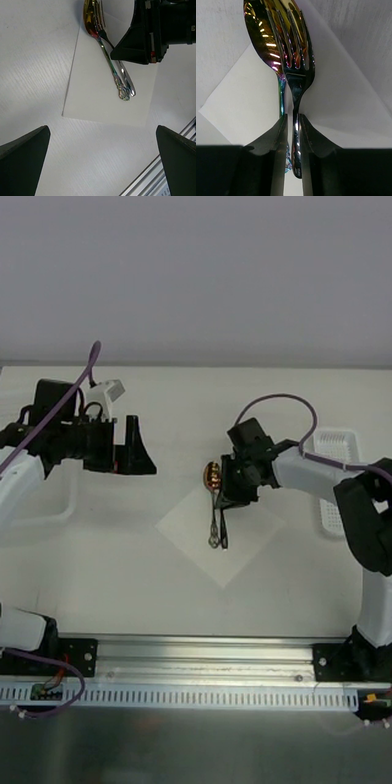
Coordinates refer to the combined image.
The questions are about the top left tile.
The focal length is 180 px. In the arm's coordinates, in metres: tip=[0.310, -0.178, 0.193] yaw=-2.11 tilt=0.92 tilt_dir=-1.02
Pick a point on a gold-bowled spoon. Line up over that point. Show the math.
Gold-bowled spoon: at (91, 14)
Where the gripper would land: (45, 109)
Gap right in the image ≈ 0.071 m
Gap up in the image ≈ 0.156 m
Image right, in the arm's axes = (cos(yaw), sin(yaw)) = (cos(-2.11), sin(-2.11)) = (-0.513, -0.858)
Image up, in the arm's axes = (-sin(yaw), cos(yaw)) = (0.858, -0.513)
Move = gap right × image right + gap up × image up = 0.071 × (-0.513, -0.858) + 0.156 × (0.858, -0.513) = (0.097, -0.141) m
New position = tip + move = (0.310, -0.178) + (0.097, -0.141) = (0.407, -0.319) m
Distance to move = √(0.097² + (-0.141)²) = 0.171 m
Lined up before the move (within 0.02 m)? 0.171 ≥ 0.02, so no
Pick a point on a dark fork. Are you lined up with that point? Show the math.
Dark fork: at (126, 80)
Where the gripper would land: (45, 109)
Gap right in the image ≈ 0.166 m
Gap up in the image ≈ 0.053 m
Image right, in the arm's axes = (cos(yaw), sin(yaw)) = (cos(-2.11), sin(-2.11)) = (-0.513, -0.858)
Image up, in the arm's axes = (-sin(yaw), cos(yaw)) = (0.858, -0.513)
Move = gap right × image right + gap up × image up = 0.166 × (-0.513, -0.858) + 0.053 × (0.858, -0.513) = (-0.040, -0.170) m
New position = tip + move = (0.310, -0.178) + (-0.040, -0.170) = (0.270, -0.348) m
Distance to move = √((-0.040)² + (-0.170)²) = 0.175 m
Lined up (within 0.02 m)? 0.175 ≥ 0.02, so no
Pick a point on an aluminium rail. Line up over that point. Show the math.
Aluminium rail: at (155, 170)
Where the gripper would land: (45, 109)
Gap right in the image ≈ 0.269 m
Gap up in the image ≈ -0.171 m
Image right, in the arm's axes = (cos(yaw), sin(yaw)) = (cos(-2.11), sin(-2.11)) = (-0.513, -0.858)
Image up, in the arm's axes = (-sin(yaw), cos(yaw)) = (0.858, -0.513)
Move = gap right × image right + gap up × image up = 0.269 × (-0.513, -0.858) + (-0.171) × (0.858, -0.513) = (-0.285, -0.143) m
New position = tip + move = (0.310, -0.178) + (-0.285, -0.143) = (0.025, -0.321) m
Distance to move = √((-0.285)² + (-0.143)²) = 0.319 m
Lined up before the move (within 0.02 m)? 0.319 ≥ 0.02, so no
